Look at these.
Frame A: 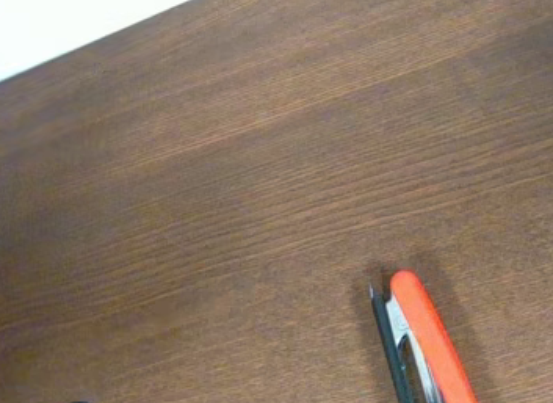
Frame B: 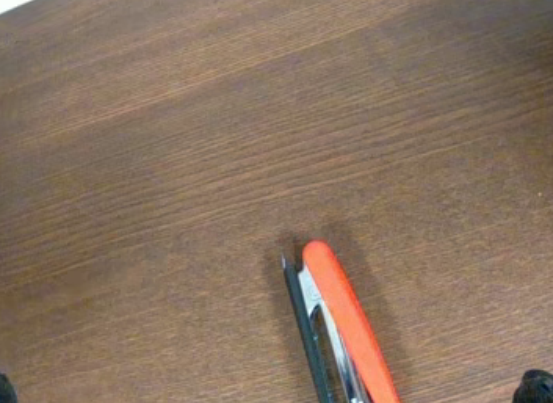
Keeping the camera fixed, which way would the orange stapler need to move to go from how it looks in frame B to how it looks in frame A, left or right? right
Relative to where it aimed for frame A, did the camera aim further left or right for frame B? right
